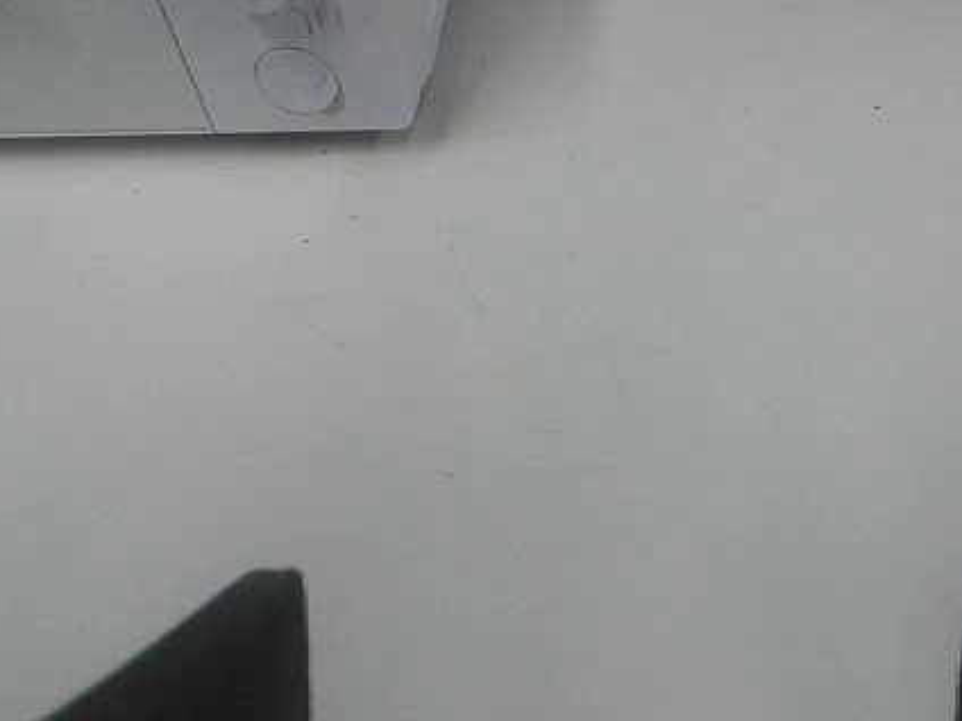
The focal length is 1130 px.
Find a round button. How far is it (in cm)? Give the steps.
Pixel: (296, 78)
Edge pixels: (257, 81), (336, 81)
Apparent size = 336 - 257 = 79 px
Real size ≈ 3.5 cm
Distance = focal length · real size / apparent size = 1130 · 3.5 / 79 = 50.1 cm
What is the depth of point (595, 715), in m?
0.36
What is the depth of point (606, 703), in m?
0.37
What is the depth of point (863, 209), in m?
0.50
